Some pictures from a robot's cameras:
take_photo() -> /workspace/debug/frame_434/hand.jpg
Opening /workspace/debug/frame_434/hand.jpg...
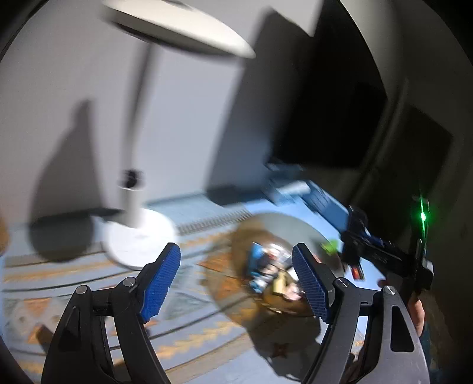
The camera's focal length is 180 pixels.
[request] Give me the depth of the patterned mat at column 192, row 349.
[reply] about 19.9 centimeters
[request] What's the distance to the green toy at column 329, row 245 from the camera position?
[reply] about 37.5 centimeters
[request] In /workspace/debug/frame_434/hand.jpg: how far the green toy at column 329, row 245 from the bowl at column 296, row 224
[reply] about 10.7 centimeters
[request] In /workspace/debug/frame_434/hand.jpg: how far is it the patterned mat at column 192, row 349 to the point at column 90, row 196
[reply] about 36.5 centimeters
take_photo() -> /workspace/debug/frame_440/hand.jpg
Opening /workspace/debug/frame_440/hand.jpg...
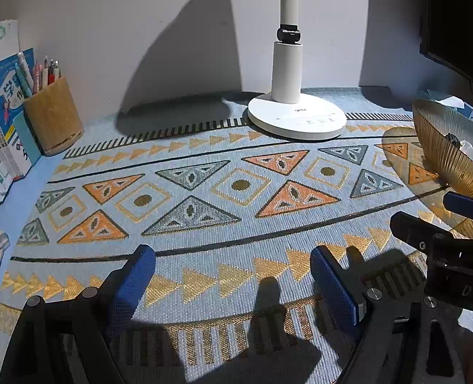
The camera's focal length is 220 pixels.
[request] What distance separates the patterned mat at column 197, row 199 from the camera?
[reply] about 20.6 centimeters
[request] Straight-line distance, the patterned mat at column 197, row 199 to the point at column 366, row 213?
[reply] about 16.4 centimeters
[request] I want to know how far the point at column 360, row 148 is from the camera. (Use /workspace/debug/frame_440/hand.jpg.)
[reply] about 26.7 centimeters
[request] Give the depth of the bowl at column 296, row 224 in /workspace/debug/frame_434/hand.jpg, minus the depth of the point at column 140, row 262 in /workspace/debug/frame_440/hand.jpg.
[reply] 35.7 centimeters
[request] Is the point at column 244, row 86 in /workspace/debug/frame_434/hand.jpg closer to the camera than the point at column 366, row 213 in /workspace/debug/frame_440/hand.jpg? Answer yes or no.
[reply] no
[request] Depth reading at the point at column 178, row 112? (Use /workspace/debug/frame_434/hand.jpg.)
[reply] about 32.9 centimeters
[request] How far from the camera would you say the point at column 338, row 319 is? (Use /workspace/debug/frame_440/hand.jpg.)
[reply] about 6.9 centimeters
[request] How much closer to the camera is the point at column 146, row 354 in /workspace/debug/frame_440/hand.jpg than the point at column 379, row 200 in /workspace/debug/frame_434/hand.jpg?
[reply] 131.0 centimeters
